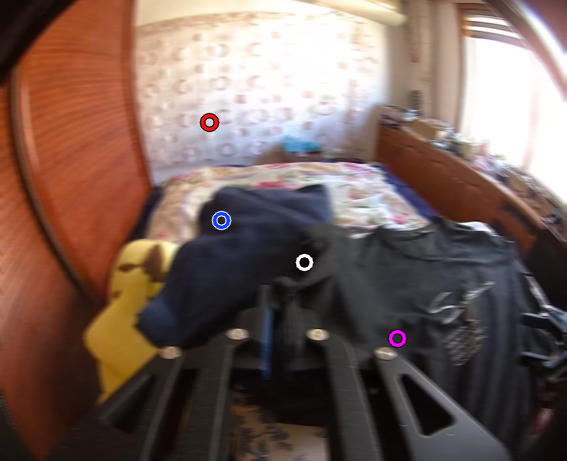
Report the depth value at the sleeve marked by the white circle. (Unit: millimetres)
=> approx. 175 mm
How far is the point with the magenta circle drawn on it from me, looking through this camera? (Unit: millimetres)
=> approx. 203 mm
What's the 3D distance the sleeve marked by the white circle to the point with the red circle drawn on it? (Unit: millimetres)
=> approx. 1910 mm
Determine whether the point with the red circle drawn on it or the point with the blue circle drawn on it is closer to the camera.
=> the point with the blue circle drawn on it
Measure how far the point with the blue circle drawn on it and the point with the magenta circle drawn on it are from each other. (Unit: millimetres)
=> approx. 238 mm
